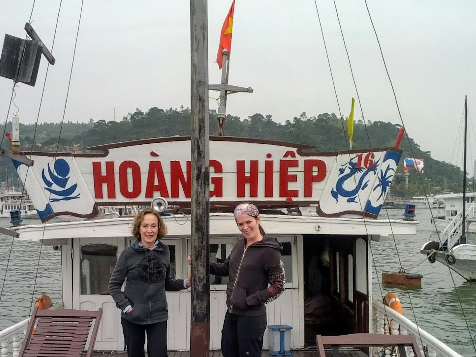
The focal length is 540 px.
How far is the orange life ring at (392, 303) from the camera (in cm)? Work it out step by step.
Endpoints: (382, 300), (403, 312)
True span ≈ 30.6 cm
Span in the image = √((403 - 382)² + (312 - 300)²) = 24 px
Distance = focal length · true span / span in the image = 540 · 30.6 / 24 = 688.5 cm
